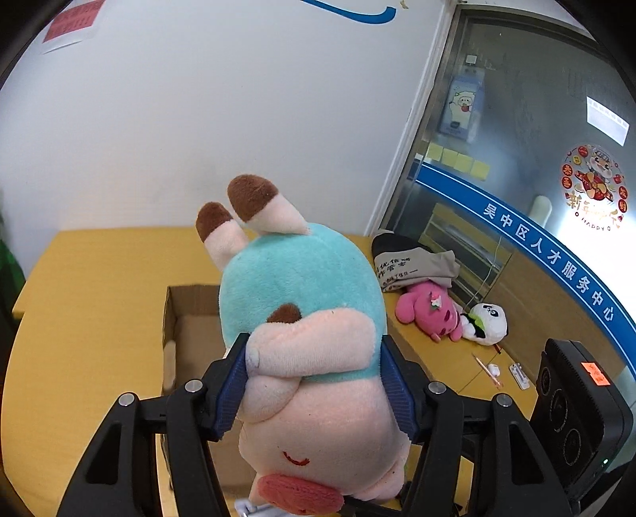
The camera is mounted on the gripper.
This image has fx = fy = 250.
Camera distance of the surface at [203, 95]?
0.510 metres
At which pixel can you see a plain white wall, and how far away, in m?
[207, 119], 0.564 metres
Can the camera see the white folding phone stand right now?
no
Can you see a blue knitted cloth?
no
